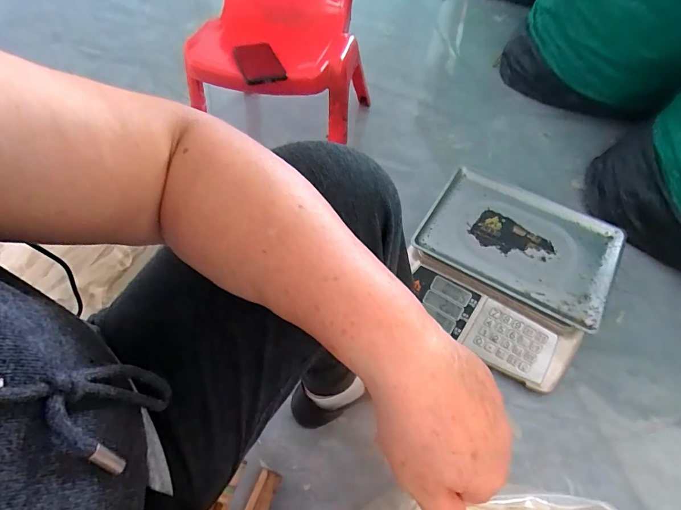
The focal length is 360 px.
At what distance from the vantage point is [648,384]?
0.650 metres

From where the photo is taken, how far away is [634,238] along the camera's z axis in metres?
0.780

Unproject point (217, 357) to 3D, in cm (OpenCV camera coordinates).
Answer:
(-10.2, 8.4, 30.1)

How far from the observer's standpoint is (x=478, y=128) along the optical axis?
100.5 centimetres

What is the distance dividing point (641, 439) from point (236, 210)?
30.47 inches

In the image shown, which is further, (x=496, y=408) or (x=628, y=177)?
(x=628, y=177)

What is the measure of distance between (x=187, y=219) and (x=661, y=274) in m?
0.950

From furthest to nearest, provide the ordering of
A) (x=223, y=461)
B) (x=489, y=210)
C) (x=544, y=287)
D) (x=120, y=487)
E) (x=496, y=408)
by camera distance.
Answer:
(x=489, y=210), (x=544, y=287), (x=223, y=461), (x=496, y=408), (x=120, y=487)

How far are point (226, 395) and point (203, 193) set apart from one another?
18.4 centimetres

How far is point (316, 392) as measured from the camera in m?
0.541

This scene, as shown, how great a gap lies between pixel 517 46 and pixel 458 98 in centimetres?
19.9

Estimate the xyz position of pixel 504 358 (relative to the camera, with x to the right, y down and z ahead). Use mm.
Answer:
(290, 184, 647)

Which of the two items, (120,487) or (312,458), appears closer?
(120,487)

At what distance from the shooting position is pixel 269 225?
0.204 m

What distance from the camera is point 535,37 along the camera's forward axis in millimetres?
1002

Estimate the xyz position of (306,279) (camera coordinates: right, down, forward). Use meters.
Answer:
(-0.018, 0.013, 0.194)

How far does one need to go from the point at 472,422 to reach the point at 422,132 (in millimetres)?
922

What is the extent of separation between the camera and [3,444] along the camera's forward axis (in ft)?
0.454

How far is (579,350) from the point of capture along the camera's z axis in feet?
2.178

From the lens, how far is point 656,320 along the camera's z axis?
724 mm

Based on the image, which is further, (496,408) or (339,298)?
(496,408)

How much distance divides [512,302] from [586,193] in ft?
1.319

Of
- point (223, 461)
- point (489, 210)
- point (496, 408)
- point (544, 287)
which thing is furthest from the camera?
point (489, 210)
